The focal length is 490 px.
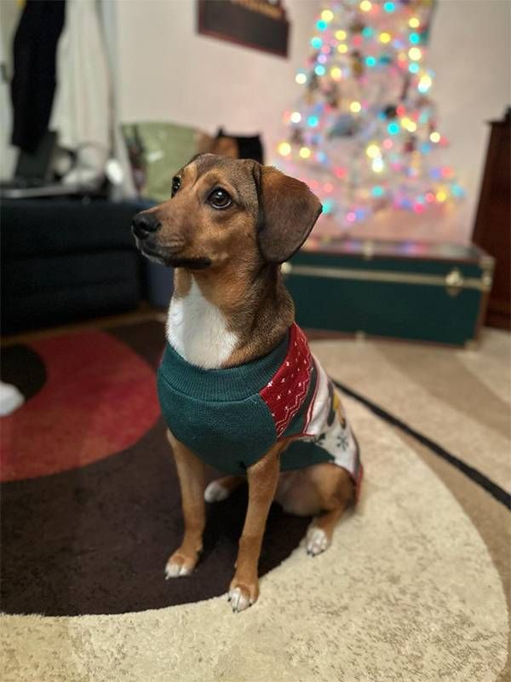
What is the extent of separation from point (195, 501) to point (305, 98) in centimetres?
307

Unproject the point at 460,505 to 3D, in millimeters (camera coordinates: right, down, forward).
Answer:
(569, 456, 1364)

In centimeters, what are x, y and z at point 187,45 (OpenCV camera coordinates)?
(-41, -180, 299)

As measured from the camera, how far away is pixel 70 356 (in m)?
2.15

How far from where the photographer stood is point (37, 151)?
2750 millimetres

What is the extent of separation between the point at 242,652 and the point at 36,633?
0.39m

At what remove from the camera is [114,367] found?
2078mm

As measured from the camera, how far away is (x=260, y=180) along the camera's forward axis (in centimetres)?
91

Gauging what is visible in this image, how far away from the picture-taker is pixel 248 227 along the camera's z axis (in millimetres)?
894

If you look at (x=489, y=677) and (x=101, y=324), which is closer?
(x=489, y=677)

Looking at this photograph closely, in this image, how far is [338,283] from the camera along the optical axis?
8.32 ft

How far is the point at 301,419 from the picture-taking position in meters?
0.99

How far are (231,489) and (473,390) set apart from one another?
4.15 feet

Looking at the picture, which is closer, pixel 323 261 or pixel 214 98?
pixel 323 261

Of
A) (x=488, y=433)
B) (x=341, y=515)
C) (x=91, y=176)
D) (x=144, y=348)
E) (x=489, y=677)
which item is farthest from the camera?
(x=91, y=176)

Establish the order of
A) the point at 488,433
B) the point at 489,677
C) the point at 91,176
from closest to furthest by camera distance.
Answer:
the point at 489,677 → the point at 488,433 → the point at 91,176

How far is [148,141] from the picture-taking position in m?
2.73

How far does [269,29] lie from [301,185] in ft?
10.3

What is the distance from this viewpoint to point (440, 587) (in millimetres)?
1092

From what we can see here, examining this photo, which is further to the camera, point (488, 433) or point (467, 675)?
point (488, 433)

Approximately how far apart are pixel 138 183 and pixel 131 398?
1.54 meters

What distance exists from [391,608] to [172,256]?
846mm

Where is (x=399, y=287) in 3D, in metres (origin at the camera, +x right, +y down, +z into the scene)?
(0.73, -0.27, 2.50)
